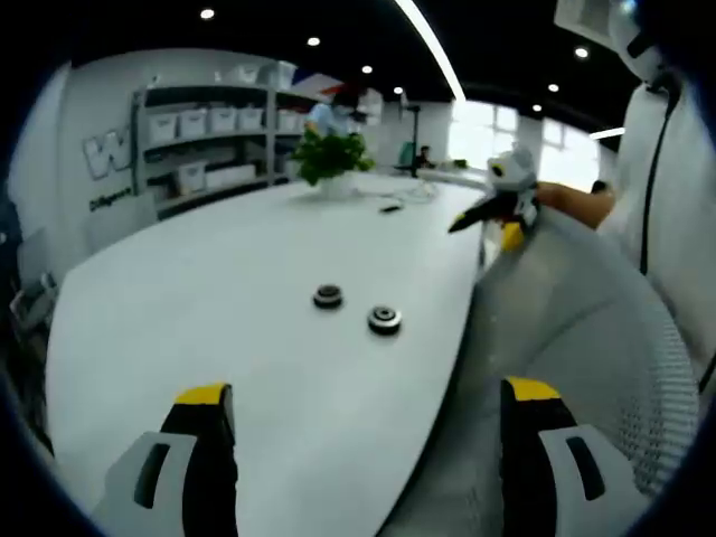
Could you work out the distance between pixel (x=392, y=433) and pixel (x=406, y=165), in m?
Measured point to point, pixel (x=392, y=433) and pixel (x=406, y=165) are 2.247 m apart.
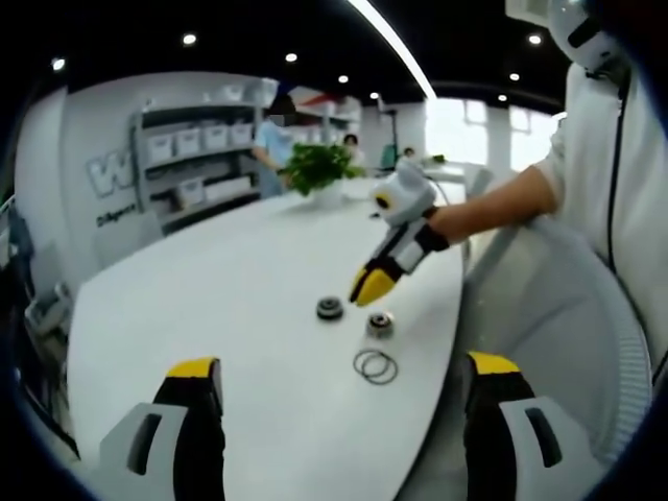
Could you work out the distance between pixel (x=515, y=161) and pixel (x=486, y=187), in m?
Measured point to point, pixel (x=515, y=161) and pixel (x=486, y=187) are 4.598 m apart.
